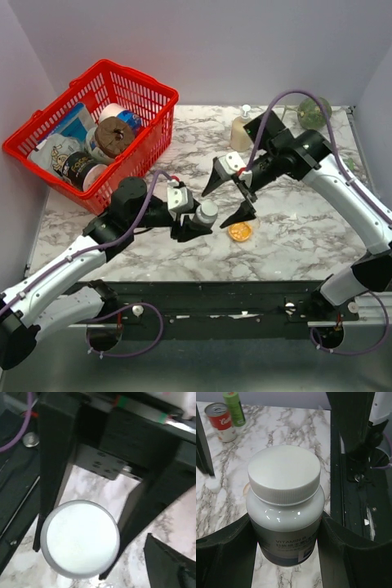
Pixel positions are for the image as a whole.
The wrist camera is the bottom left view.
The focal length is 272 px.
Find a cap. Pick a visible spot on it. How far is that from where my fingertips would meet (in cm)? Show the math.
Where the fingertips would meet: pixel (69, 546), depth ≈ 14.9 cm
Cap: pixel (79, 537), depth ≈ 14.6 cm
Forward = object depth - fingertip depth = 14.6 - 14.9 = -0.3 cm
Right of the fingertips ≈ 0.5 cm
Down from the fingertips ≈ -0.5 cm
Distance = √(forward² + right² + down²) = √((-0.3)² + 0.5² + (-0.5)²) = 0.8 cm
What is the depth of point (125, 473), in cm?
22.3
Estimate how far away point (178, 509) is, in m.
0.50
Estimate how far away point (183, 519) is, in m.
0.50
